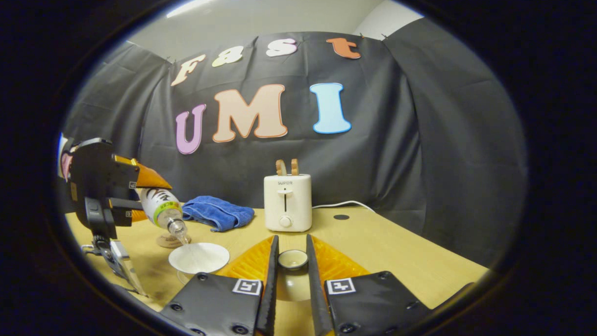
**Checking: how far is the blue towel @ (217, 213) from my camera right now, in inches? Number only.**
16.4

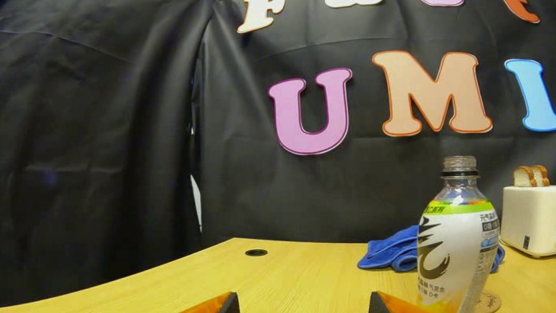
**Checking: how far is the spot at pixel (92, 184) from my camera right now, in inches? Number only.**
22.3

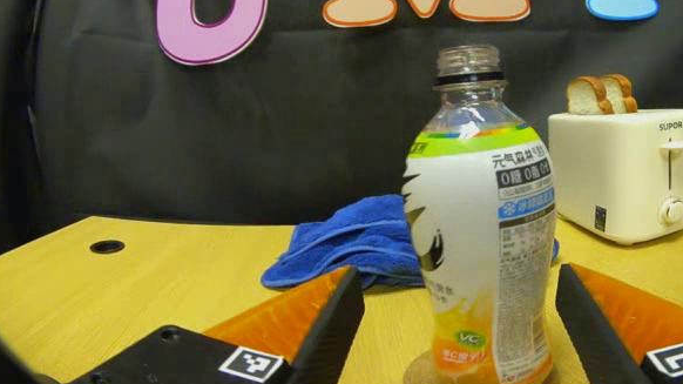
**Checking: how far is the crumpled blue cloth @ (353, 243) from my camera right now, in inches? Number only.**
14.5

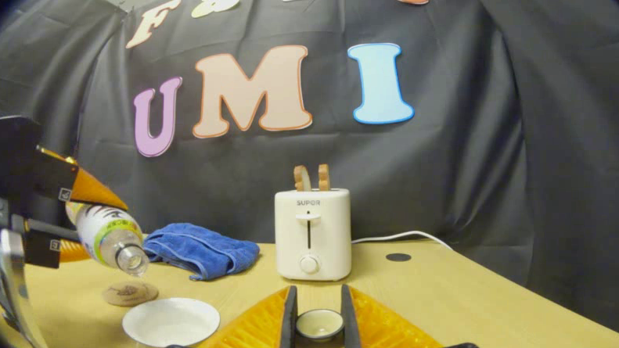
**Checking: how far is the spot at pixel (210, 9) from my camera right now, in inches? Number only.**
30.7

